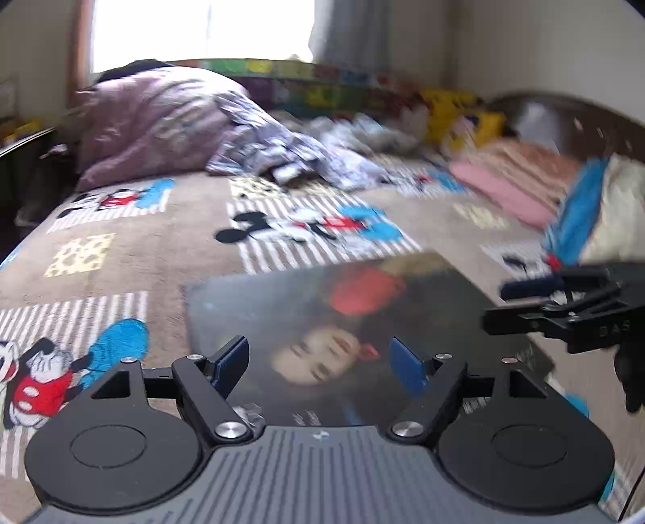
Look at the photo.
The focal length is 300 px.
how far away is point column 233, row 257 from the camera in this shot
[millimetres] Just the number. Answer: 483
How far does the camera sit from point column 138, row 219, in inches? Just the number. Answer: 22.7
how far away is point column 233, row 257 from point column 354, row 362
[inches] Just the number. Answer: 13.3
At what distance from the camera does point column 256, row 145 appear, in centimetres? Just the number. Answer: 88.8
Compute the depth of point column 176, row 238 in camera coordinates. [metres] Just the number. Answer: 0.522
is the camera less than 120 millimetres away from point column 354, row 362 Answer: no
